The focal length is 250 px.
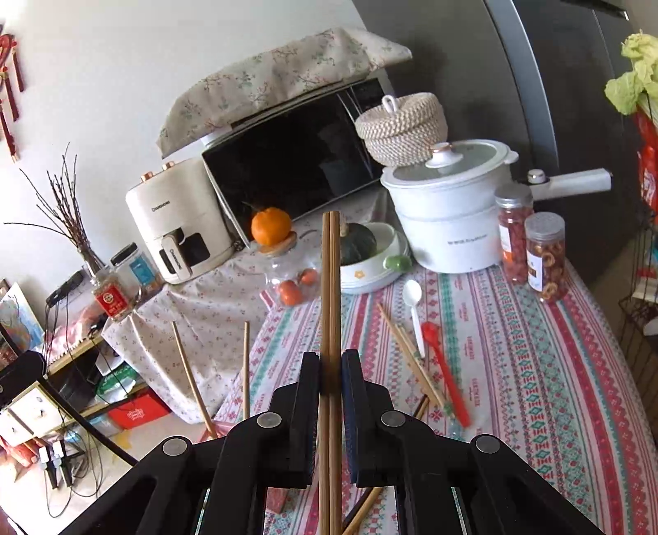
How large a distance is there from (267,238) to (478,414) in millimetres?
476

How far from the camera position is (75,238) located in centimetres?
76.3

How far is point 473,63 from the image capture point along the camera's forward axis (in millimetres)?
511

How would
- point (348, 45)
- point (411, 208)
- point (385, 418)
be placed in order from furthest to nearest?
point (348, 45) → point (411, 208) → point (385, 418)

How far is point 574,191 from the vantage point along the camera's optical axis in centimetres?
39.3

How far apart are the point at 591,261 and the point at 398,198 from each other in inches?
24.70

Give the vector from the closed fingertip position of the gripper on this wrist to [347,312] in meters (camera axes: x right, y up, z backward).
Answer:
(0.029, -0.027, -0.418)

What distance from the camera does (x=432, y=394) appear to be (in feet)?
1.120

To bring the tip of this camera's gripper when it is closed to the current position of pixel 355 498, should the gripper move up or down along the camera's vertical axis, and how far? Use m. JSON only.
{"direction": "down", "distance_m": 0.202}

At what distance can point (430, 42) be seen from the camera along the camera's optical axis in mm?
583

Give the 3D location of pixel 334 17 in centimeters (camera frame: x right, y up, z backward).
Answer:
(1.3, 89.6, -76.9)

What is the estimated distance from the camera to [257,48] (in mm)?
767

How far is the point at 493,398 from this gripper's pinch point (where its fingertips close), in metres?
0.273

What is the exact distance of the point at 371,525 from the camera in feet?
0.752

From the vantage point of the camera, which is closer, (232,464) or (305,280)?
(232,464)

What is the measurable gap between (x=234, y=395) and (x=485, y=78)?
82.7cm

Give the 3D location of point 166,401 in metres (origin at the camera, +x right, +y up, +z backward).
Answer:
(-0.527, -0.401, -0.817)

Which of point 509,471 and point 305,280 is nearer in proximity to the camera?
point 509,471

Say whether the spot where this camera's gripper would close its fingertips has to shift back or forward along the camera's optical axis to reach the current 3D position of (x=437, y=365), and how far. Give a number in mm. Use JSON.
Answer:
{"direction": "forward", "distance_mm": 248}

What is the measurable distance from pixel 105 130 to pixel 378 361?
106.5 centimetres

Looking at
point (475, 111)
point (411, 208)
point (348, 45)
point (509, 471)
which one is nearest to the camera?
point (509, 471)

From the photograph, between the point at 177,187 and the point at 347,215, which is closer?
the point at 177,187

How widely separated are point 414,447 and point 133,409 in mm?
1226

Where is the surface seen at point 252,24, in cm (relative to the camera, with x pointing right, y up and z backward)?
(-25.7, 83.2, -72.1)

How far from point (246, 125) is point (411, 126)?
1.172ft

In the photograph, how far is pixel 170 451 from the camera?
0.060m

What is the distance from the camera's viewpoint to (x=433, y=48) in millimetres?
594
